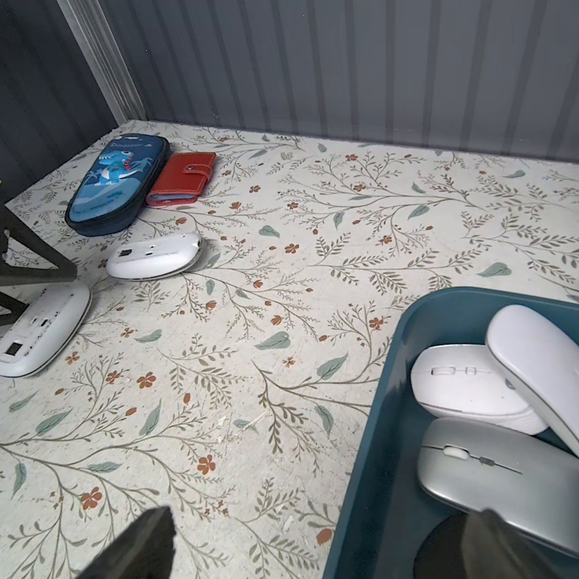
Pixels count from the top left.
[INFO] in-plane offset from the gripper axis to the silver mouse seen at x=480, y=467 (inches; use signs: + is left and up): (-3.8, -3.7)
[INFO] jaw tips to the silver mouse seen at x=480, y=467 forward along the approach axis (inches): 4.2
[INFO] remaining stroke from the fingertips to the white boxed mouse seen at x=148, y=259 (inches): 13.0
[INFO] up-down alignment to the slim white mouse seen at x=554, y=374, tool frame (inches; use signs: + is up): -1.8
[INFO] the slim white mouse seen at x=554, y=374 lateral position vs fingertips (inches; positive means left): -5.6
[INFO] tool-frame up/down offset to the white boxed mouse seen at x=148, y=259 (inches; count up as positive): -1.7
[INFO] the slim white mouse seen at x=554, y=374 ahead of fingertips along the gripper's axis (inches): 5.1
